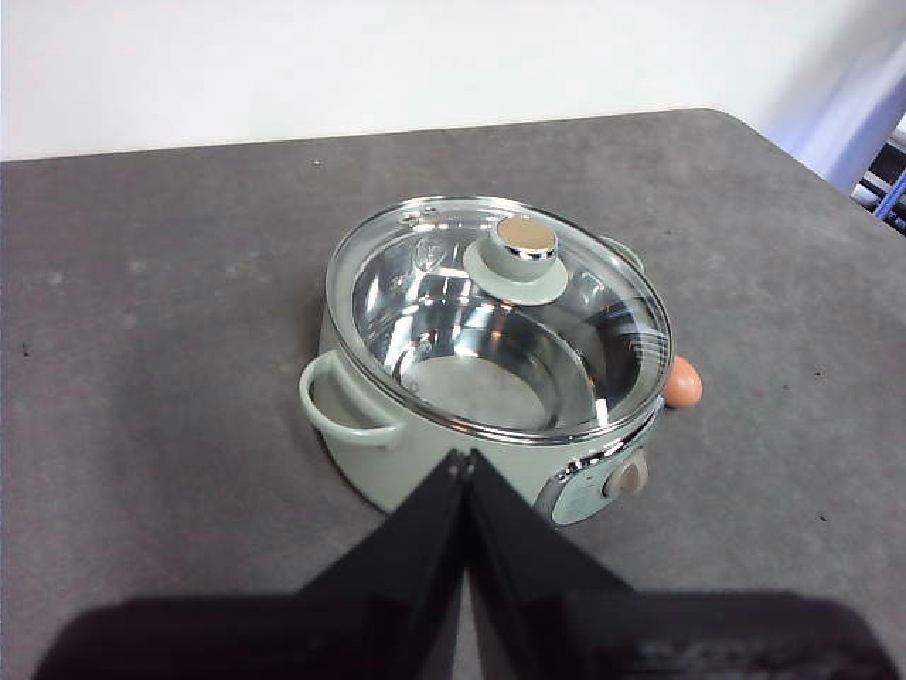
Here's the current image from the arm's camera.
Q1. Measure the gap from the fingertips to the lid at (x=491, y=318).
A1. About 15.8 in.

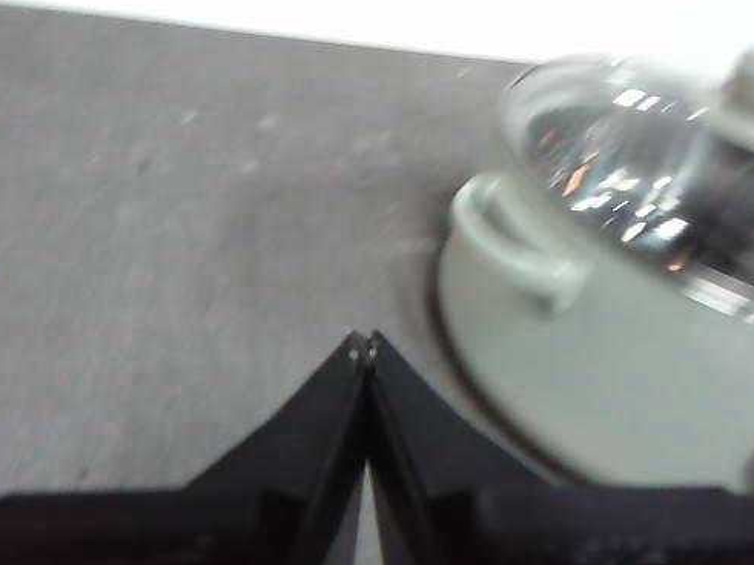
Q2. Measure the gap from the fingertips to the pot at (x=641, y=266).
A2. About 7.1 in.

